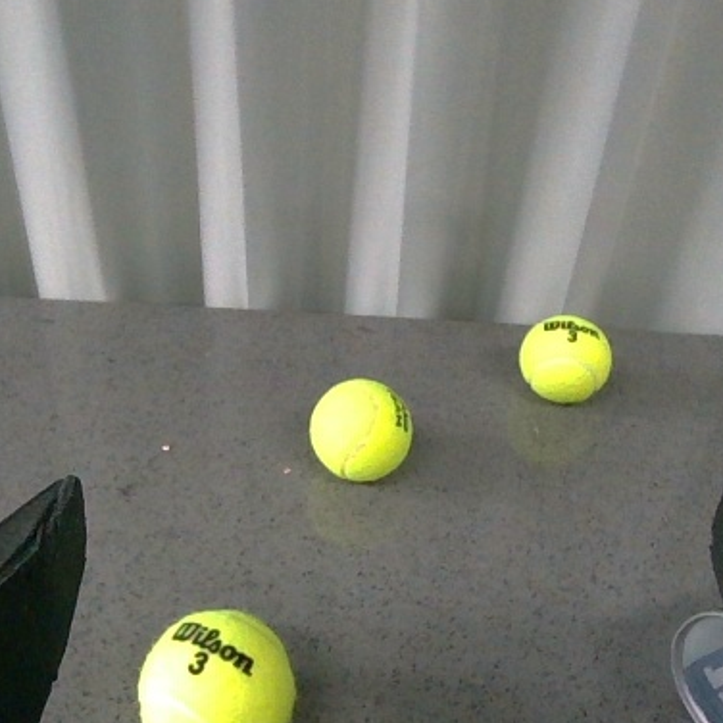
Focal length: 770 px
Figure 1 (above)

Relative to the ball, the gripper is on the right.
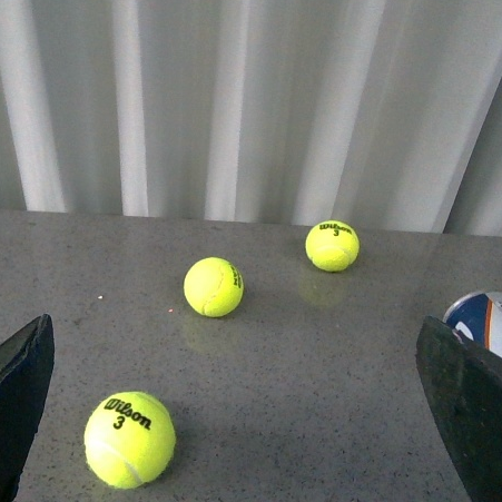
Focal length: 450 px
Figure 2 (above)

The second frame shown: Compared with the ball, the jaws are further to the right in the image.
